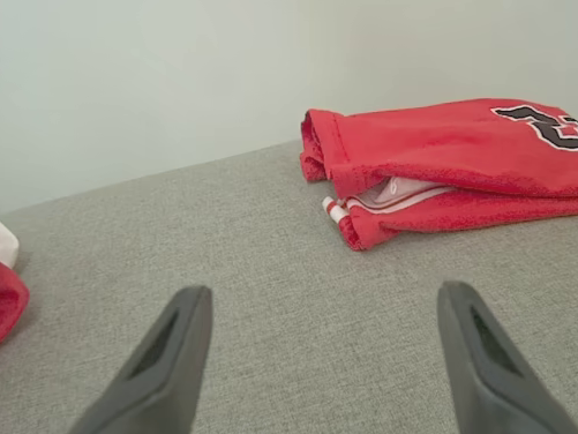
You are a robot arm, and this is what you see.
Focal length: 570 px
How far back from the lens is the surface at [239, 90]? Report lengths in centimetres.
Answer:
63.6 centimetres
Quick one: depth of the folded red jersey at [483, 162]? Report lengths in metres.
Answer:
0.326 metres
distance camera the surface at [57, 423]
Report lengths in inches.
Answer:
9.6 inches
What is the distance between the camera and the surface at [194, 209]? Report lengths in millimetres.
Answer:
393 millimetres
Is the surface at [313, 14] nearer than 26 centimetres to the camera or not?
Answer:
nope
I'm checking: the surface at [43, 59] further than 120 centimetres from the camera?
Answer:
nope
